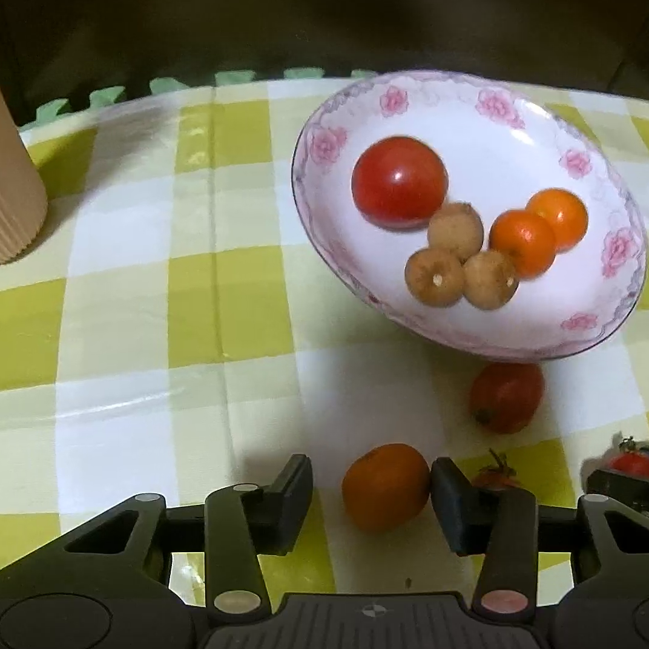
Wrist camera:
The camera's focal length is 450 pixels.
**Question:** Does dragging the bowl located at (504, 147) rightward take it away from the middle of the image?
**Answer:** yes

**Question:** To drag the orange-red tomato located at (557, 207) toward the middle of the image, which side of it do you hold, left or right?
**Answer:** left

**Question:** Which side of the orange fruit located at (386, 485) needs a block so the orange-red tomato located at (557, 207) can't slide sideways into it, left or right, from the camera's view?
**Answer:** right

**Question:** If air were blown at the cloth located at (174, 341) from the outside inward toward the photo's middle, which way would the cloth located at (174, 341) be pushed, right or left?
**Answer:** right

